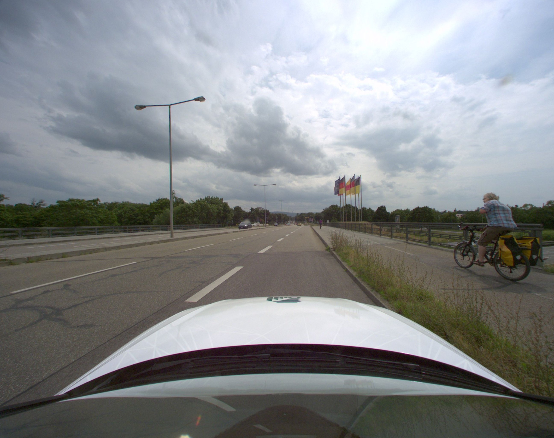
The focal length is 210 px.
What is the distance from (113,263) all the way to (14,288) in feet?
8.26

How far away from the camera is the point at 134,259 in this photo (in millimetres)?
7873

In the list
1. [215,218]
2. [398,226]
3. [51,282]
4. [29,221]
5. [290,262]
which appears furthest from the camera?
[29,221]

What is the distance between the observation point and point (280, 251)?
10.2 metres

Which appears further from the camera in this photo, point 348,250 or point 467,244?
point 348,250

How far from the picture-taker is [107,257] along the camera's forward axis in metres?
8.44

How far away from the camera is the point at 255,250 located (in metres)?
10.8

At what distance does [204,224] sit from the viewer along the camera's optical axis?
181 ft

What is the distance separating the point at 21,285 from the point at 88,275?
1136 millimetres

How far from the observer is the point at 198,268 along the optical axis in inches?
266

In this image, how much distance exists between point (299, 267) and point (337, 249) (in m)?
2.92

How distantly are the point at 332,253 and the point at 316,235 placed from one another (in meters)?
14.5

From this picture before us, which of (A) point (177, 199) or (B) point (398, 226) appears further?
(A) point (177, 199)

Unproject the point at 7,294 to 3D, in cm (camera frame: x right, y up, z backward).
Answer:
(-556, -154, -421)

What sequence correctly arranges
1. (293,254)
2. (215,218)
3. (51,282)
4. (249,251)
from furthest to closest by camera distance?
1. (215,218)
2. (249,251)
3. (293,254)
4. (51,282)

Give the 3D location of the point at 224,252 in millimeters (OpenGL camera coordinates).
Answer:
(-2678, -1637, -9944)

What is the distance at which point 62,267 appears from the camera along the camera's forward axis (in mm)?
6635

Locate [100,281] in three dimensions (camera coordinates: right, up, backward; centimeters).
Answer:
(-448, -156, -515)

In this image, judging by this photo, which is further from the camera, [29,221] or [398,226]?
[29,221]

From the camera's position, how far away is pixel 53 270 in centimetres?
620

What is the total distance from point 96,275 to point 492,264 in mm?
9880

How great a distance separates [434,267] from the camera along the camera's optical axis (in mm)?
5881

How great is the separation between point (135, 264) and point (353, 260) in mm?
7387
